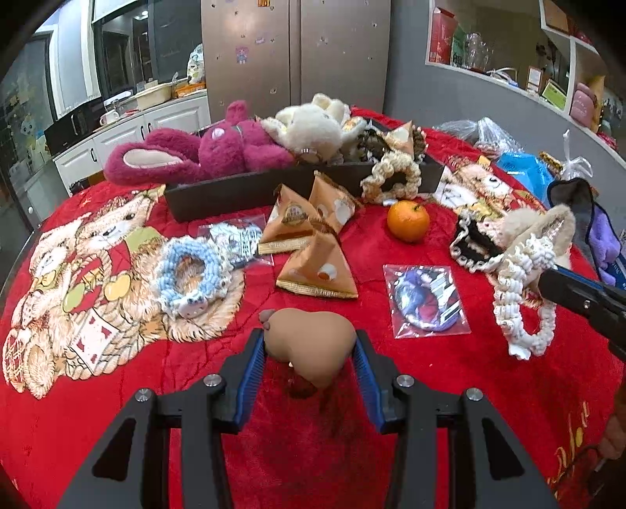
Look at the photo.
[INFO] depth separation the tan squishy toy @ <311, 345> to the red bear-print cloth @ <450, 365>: 0.031 m.
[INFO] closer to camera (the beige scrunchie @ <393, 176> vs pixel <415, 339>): Pixel <415, 339>.
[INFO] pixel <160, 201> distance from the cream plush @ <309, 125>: 0.204 m.
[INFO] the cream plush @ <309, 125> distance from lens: 0.184 m.
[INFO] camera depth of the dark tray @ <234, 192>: 0.213 m.
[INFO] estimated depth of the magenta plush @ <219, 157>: 0.210 m.
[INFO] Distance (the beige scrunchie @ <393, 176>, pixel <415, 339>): 0.171 m.
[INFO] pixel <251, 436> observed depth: 0.104 m.
